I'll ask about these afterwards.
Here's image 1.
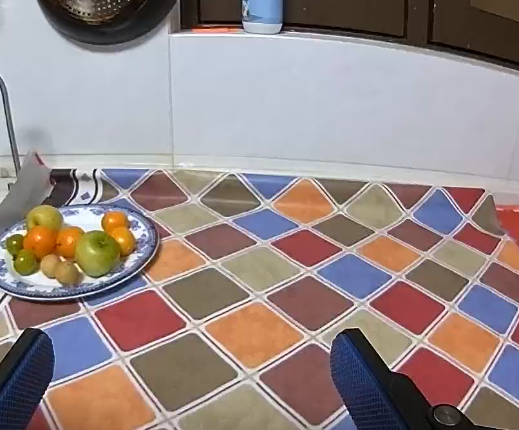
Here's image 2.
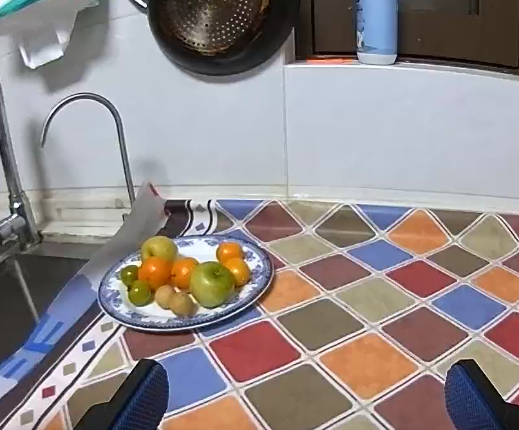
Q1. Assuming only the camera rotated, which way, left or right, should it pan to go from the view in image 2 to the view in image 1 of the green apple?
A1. Right

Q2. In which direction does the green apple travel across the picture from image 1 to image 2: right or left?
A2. Right

